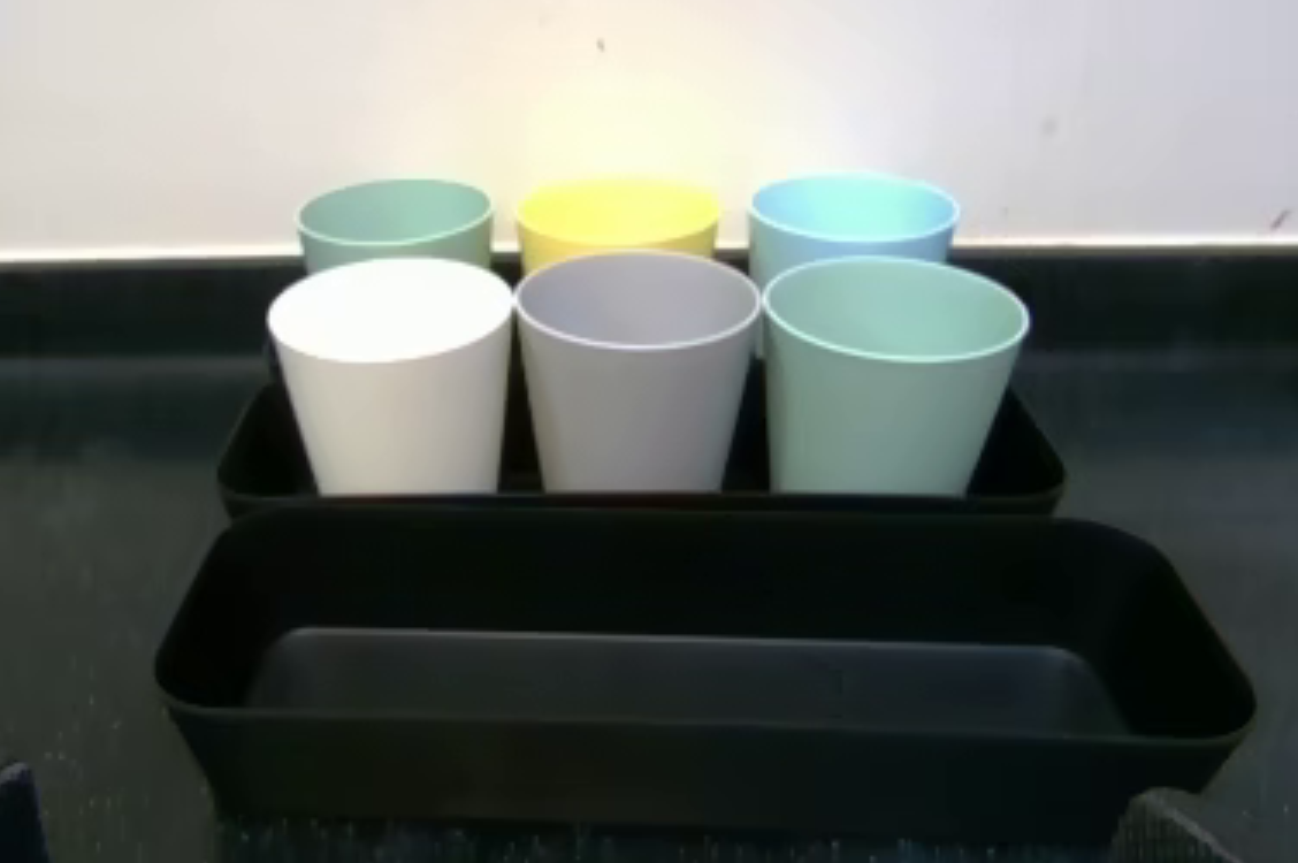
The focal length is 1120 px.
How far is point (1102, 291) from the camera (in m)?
0.47
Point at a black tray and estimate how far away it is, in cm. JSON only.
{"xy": [612, 667], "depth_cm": 33.5}
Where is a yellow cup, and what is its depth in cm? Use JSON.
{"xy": [602, 215], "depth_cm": 41.7}
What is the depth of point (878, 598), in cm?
33.0
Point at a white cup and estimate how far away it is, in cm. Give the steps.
Pixel: (388, 326)
Opposite edges: (285, 379), (506, 374)
Size in the image = √((506 − 285)² + (379 − 374)²) = 221 px
True size ≈ 6.6 cm
Distance from the camera = focal length × true size / size in the image = 1120 × 6.6 / 221 = 33.4 cm
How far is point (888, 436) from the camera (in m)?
0.32
